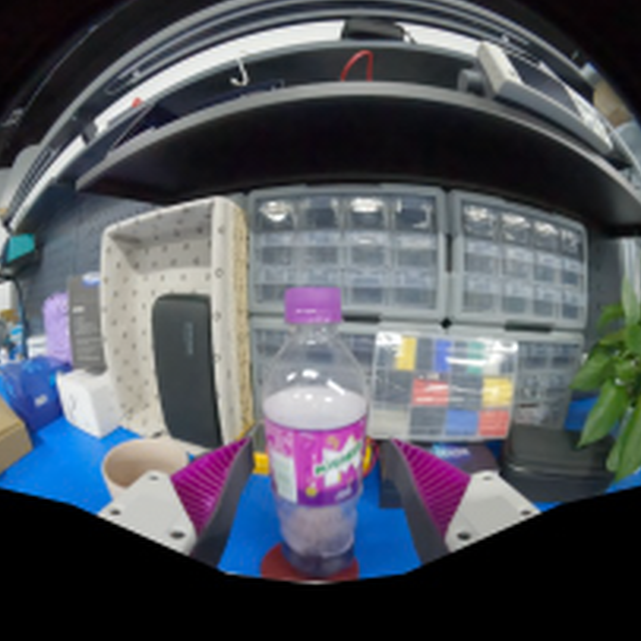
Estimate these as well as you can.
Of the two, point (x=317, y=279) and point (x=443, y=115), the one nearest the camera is point (x=443, y=115).
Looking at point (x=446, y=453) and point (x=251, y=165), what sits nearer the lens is point (x=446, y=453).
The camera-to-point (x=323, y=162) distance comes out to 0.411 meters.
